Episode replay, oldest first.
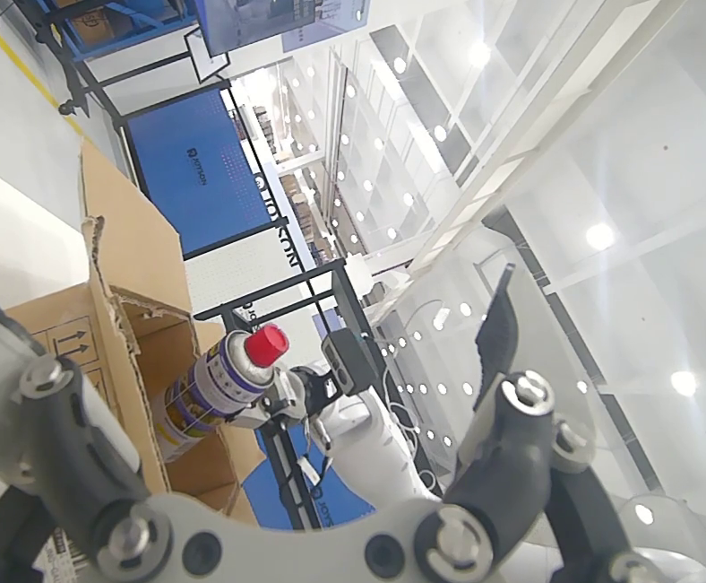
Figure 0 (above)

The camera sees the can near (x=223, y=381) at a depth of 0.38m.
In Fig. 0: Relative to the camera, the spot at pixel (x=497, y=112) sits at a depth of 5.12m.
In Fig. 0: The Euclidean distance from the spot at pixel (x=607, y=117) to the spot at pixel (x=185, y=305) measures 5.61m.
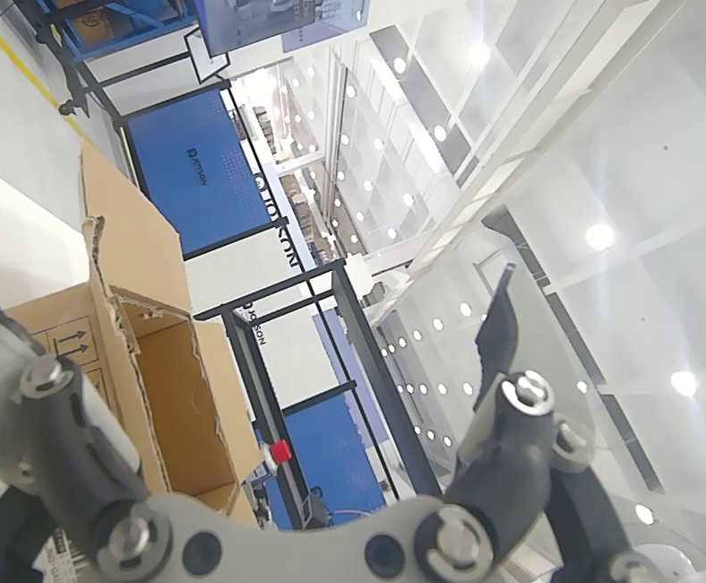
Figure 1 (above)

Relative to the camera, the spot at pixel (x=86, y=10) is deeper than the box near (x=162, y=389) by 1.74m.
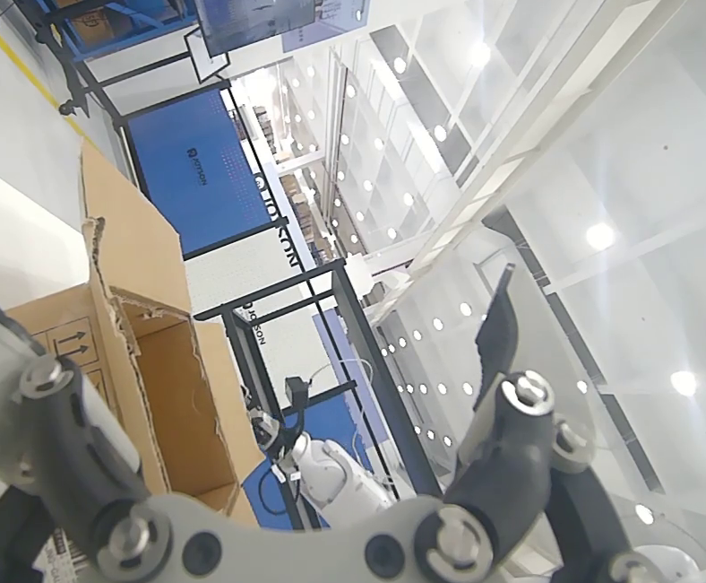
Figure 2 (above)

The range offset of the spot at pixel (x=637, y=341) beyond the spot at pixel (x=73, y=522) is 5.02m.
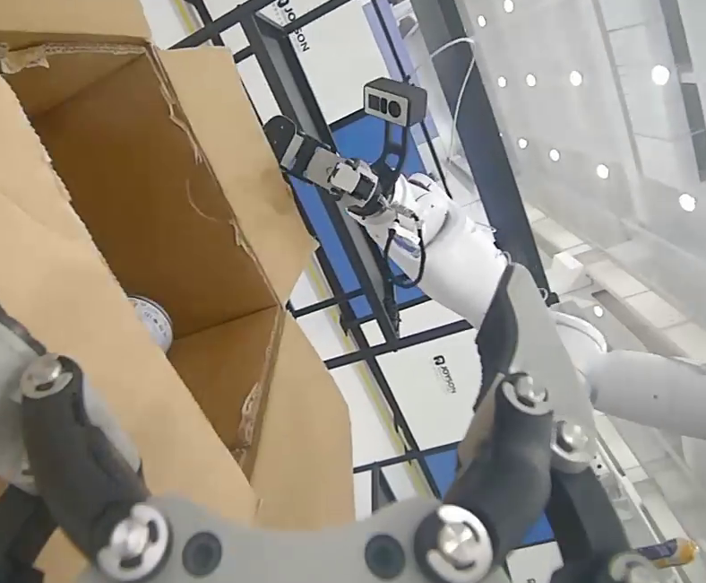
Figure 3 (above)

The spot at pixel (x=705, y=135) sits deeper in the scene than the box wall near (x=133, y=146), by 3.90m.
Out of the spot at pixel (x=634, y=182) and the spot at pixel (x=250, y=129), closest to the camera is the spot at pixel (x=250, y=129).
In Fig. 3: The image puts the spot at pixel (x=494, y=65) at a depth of 5.59m.
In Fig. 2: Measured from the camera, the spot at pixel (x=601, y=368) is 5.46m away.
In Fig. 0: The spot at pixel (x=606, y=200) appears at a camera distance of 5.15m.
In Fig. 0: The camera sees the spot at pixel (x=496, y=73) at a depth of 4.91m.
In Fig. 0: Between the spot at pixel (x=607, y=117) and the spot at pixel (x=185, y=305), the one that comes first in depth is the spot at pixel (x=185, y=305).
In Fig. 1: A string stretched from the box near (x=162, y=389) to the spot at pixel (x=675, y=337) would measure 5.56m.
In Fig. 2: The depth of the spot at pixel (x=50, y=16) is 2.16m.
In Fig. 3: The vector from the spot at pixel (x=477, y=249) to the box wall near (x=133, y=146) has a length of 0.40m.
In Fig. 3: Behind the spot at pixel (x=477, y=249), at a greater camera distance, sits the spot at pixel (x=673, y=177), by 4.05m.
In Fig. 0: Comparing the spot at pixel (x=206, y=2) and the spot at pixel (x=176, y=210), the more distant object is the spot at pixel (x=176, y=210).
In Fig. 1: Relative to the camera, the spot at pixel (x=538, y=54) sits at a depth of 4.44m.
